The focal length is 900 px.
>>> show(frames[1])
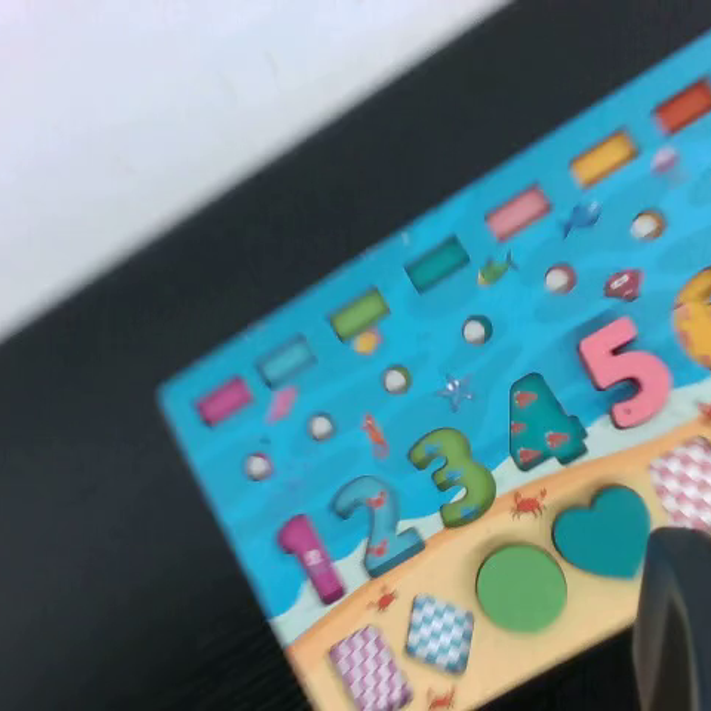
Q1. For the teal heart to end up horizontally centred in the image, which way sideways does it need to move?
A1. Left.

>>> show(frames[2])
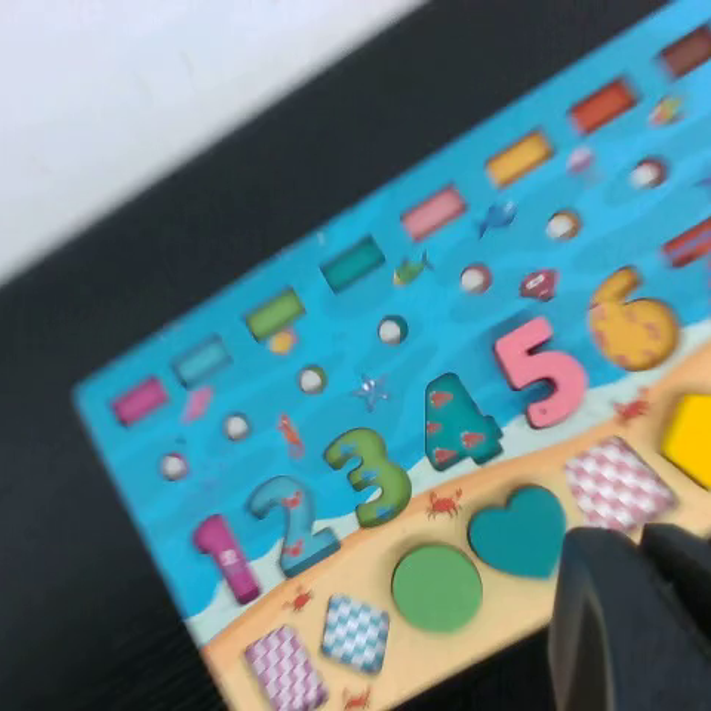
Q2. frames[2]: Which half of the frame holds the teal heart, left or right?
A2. Right.

